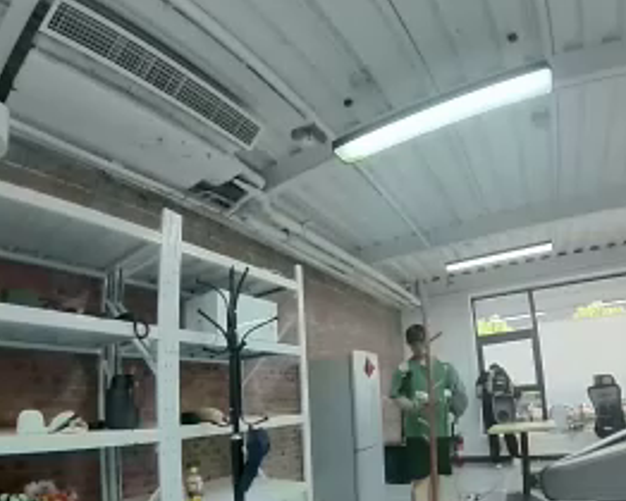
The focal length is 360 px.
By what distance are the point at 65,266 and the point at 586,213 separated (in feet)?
14.321

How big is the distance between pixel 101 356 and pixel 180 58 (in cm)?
164.6

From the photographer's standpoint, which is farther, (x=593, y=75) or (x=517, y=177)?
(x=517, y=177)

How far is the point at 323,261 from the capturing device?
3.661m

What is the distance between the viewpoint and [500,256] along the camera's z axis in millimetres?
3884

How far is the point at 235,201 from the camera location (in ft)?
8.955

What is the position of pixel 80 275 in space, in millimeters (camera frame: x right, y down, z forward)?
(-1256, 77, 1768)

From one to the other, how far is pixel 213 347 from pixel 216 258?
451mm

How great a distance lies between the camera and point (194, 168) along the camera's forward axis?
225.5 centimetres

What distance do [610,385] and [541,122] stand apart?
149.50 inches

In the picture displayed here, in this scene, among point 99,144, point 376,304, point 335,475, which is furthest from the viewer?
point 376,304

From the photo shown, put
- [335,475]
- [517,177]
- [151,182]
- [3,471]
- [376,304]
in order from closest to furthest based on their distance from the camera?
[3,471]
[151,182]
[335,475]
[517,177]
[376,304]

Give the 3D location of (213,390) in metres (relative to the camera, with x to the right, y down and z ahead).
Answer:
(-0.692, 0.939, 2.286)

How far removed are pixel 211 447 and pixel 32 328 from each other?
1534 millimetres

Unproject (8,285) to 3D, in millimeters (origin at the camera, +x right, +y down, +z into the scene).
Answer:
(-1454, 77, 1433)

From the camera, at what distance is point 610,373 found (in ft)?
14.062

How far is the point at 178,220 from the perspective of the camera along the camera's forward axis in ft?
5.475

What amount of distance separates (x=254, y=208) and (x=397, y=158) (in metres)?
1.190

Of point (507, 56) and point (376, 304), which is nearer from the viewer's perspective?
point (507, 56)

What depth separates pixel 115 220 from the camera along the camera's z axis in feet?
4.538

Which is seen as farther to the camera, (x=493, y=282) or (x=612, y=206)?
(x=493, y=282)

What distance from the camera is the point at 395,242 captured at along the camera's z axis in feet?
14.021

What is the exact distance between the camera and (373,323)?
487.9 cm
